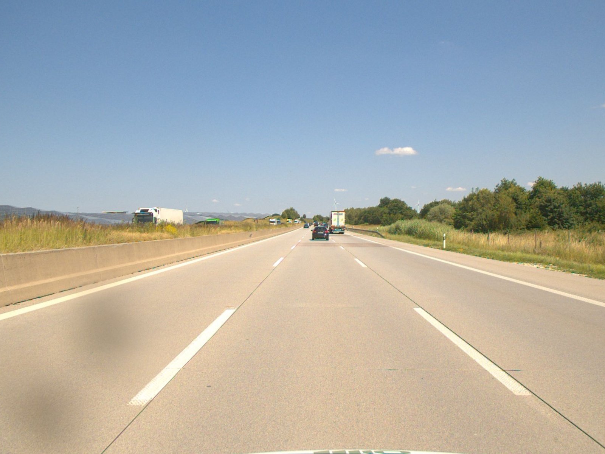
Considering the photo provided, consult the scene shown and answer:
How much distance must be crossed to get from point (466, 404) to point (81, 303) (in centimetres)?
881

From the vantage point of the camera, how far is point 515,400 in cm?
552

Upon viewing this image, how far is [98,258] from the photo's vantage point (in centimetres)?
1671

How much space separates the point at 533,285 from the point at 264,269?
30.4ft

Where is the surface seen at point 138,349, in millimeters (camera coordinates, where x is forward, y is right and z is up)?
(7595, -2008, -1432)

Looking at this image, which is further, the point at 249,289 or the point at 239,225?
the point at 239,225

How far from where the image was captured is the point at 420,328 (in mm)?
9110

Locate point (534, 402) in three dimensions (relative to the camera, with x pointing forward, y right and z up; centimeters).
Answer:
(541, 208, -150)

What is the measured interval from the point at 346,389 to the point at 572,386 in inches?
87.1

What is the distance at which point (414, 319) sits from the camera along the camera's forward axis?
10.1 m

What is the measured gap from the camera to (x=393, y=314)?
1060 centimetres

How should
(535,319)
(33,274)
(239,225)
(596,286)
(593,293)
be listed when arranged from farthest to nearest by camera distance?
(239,225) > (596,286) > (593,293) > (33,274) > (535,319)

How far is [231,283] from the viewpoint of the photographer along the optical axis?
53.7 feet

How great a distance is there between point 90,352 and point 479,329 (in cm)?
546

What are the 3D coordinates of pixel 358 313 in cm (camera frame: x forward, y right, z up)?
(1082, 99, -147)

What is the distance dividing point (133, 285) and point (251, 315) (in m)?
6.06

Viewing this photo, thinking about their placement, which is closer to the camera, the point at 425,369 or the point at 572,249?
the point at 425,369

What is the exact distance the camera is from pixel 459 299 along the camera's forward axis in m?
12.8

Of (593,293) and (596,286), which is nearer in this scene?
(593,293)

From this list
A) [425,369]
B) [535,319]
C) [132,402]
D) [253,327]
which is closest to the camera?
[132,402]

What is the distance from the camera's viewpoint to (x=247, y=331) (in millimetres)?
8962

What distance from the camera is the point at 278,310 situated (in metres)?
11.1

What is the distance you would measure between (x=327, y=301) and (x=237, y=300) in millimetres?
1865
